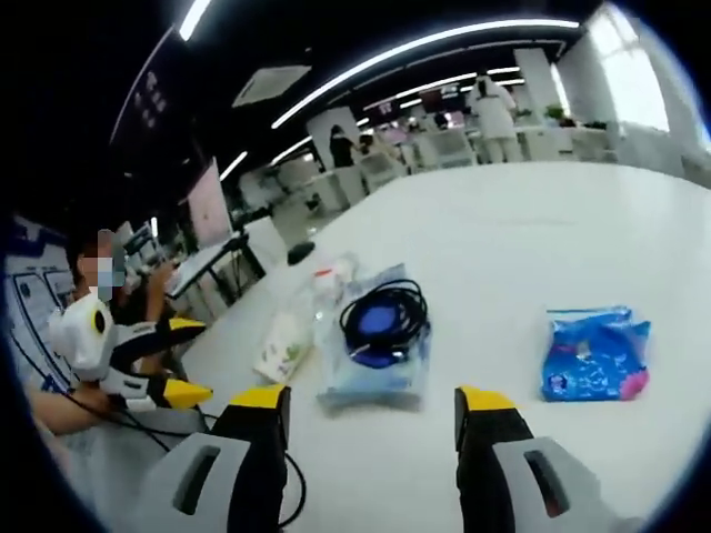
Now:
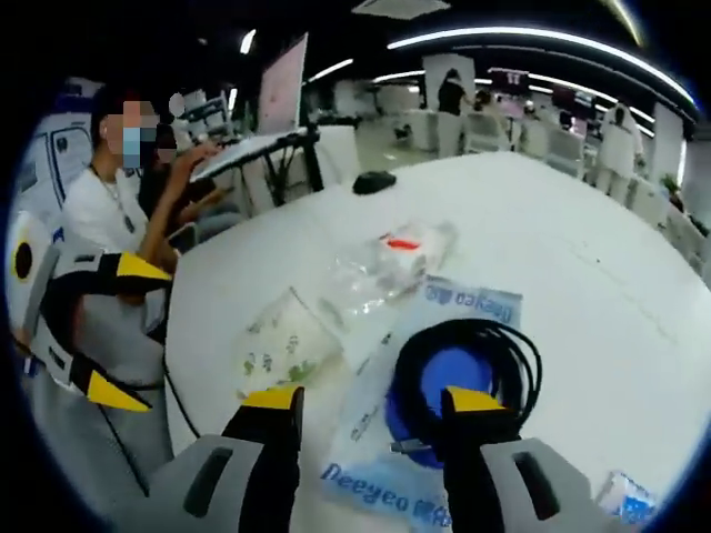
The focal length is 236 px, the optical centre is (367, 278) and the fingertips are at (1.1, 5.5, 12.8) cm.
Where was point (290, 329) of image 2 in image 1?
[281, 328]
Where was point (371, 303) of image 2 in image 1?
[320, 313]
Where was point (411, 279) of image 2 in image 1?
[337, 292]
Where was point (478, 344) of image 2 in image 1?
[388, 301]
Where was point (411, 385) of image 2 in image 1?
[355, 335]
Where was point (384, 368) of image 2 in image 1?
[338, 335]
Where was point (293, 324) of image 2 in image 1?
[282, 326]
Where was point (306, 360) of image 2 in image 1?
[293, 342]
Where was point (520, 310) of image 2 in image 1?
[405, 270]
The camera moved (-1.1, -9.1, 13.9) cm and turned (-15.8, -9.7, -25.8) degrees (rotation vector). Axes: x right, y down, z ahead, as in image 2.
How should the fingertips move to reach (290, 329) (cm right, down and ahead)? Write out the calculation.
Match in image 1: (281, 328)
Lens distortion: small
Corrected for the turn = (281, 328) rotated by (15.8, 9.7, 25.8) degrees = (325, 232)
Shift in y = 232 - 329 = -97 px
Pixels from centre = 232 - 278 = -46 px
Depth = (focal length * move down - pixels from centre * move ahead) / shift = (236 * (-9.1) - (-46) * 13.9) / (-97) = (-2147.6 - (-639.4)) / (-97) = -1508.2 / (-97) = 15.5 cm
Right of the camera: about -5.4 cm
Down from the camera: about 3.6 cm
Offset = (right, down, depth) - fingertips = (-5.4, 3.6, 15.5) - (1.1, 5.5, 12.8) = (-6.5, -1.9, 2.7) cm
If I closed now, would that point be between the fingertips? no
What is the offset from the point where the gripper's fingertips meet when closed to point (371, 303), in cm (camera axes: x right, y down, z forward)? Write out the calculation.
Match in image 1: (320, 313)
Lens distortion: small
Corrected for the turn = (320, 313) rotated by (15.8, 9.7, 25.8) degrees = (363, 235)
Shift in y = 235 - 303 = -68 px
Pixels from centre = 235 - 278 = -43 px
Depth = (focal length * move down - pixels from centre * move ahead) / shift = (236 * (-9.1) - (-43) * 13.9) / (-68) = (-2147.6 - (-597.7)) / (-68) = -1549.9 / (-68) = 22.8 cm
Right of the camera = (x - centre x) * depth / focal length = (371 - 367) * 22.8 / 236 = 0.4 cm
Down from the camera = (y - centre y) * depth / focal length = (303 - 278) * 22.8 / 236 = 2.4 cm
Offset = (right, down, depth) - fingertips = (0.4, 2.4, 22.8) - (1.1, 5.5, 12.8) = (-0.7, -3.1, 10.0) cm
If I closed now, would that point be between the fingertips? no
